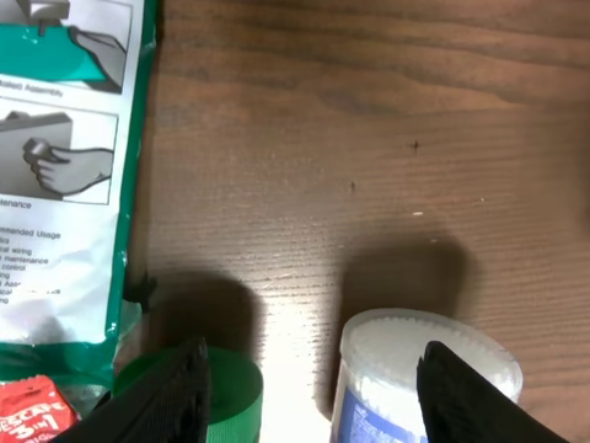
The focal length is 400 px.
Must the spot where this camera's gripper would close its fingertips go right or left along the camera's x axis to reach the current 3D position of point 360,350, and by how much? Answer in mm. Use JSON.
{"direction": "right", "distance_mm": 24}

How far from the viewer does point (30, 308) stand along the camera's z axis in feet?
0.569

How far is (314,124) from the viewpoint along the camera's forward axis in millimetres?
197

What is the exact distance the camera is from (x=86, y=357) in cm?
18.0

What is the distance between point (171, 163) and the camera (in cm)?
19.7

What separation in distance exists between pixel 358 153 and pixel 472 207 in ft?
0.228

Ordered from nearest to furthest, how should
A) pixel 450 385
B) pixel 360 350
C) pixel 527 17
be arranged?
pixel 450 385 → pixel 360 350 → pixel 527 17

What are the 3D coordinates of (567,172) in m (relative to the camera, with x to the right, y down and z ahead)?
(0.149, -0.027, 0.208)

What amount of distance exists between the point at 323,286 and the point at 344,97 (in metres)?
0.097

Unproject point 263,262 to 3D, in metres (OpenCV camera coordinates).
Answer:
(-0.016, 0.021, 0.209)

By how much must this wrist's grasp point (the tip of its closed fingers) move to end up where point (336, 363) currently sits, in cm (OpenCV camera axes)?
(1.9, 4.6, 12.8)

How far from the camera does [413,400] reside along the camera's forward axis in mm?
147

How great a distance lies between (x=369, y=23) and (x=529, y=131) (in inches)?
3.96

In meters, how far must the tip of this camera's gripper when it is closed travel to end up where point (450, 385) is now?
0.032

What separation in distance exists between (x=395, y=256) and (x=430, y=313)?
3.8cm

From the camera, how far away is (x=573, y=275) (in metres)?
0.220

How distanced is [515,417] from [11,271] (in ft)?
0.615

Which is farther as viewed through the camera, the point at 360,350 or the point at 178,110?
the point at 178,110

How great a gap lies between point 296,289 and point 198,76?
116mm

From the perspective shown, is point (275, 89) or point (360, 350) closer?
point (360, 350)

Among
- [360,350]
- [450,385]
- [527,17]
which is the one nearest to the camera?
[450,385]

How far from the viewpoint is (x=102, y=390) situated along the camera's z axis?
17.9 centimetres

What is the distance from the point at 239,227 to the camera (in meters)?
0.205

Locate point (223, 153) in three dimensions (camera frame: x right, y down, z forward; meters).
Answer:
(-0.035, -0.033, 0.197)

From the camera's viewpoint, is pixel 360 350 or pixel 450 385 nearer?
pixel 450 385

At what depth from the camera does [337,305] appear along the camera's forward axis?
8.50 inches

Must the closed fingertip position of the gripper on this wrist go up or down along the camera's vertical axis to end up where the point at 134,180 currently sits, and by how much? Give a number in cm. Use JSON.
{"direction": "up", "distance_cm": 5.2}
